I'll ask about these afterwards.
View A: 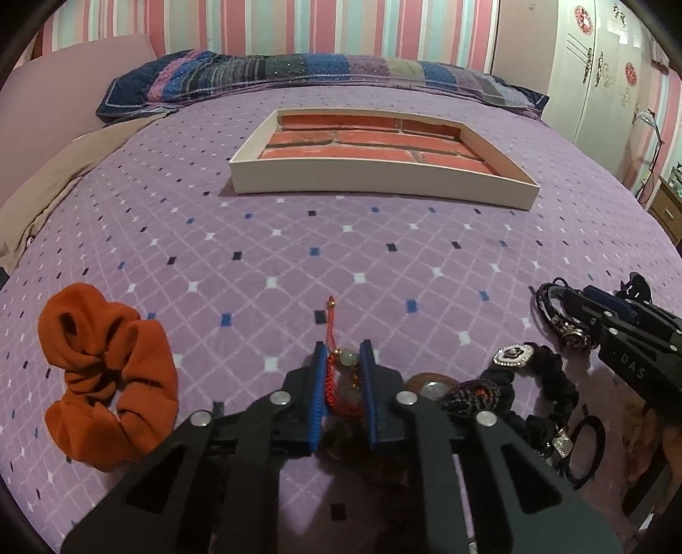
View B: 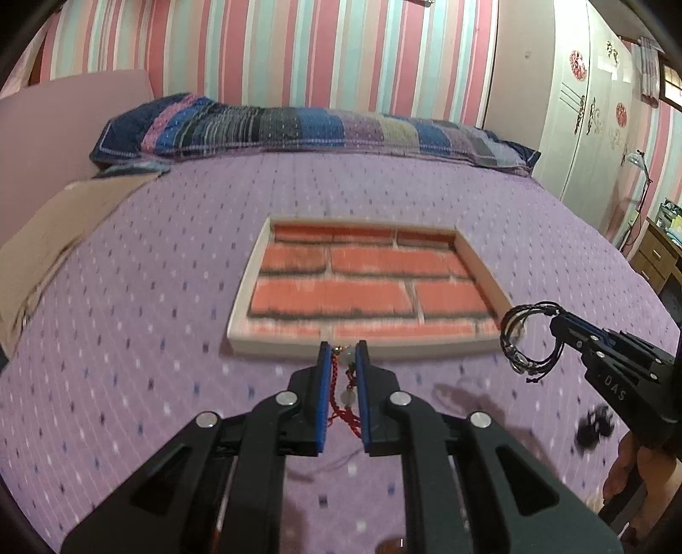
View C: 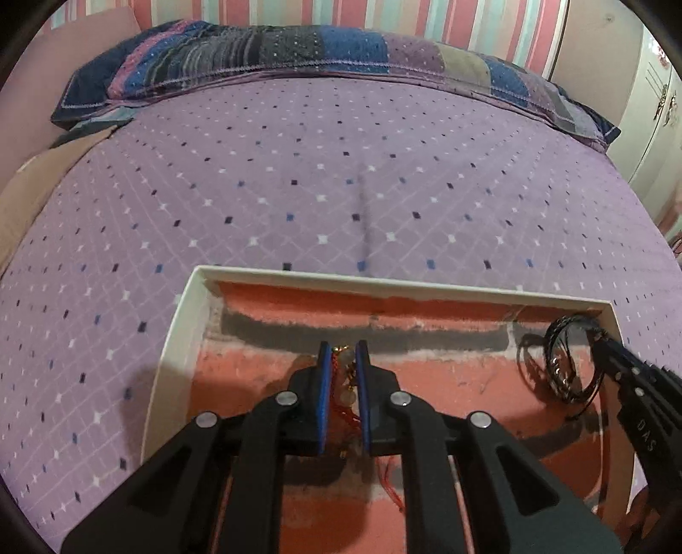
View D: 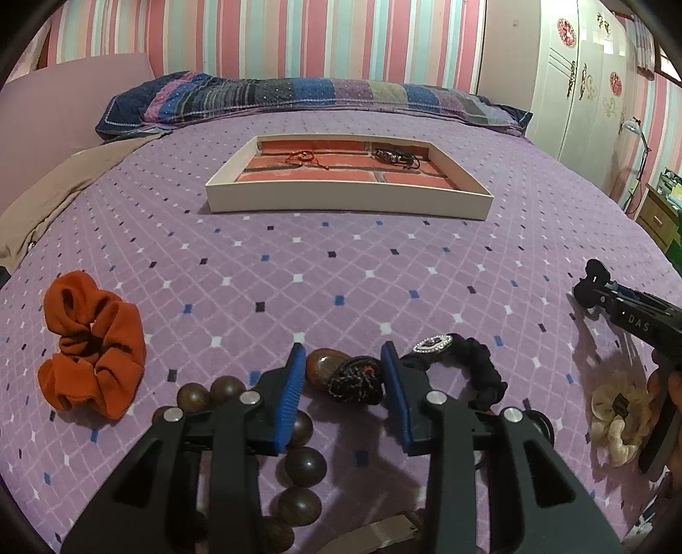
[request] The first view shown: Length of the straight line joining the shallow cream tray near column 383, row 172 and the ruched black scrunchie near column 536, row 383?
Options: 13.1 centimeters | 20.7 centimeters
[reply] 20.7 centimeters
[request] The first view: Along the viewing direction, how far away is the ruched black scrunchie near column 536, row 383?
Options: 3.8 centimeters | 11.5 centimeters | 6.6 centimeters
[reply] 11.5 centimeters
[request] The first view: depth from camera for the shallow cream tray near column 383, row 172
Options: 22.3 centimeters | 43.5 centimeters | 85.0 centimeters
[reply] 22.3 centimeters
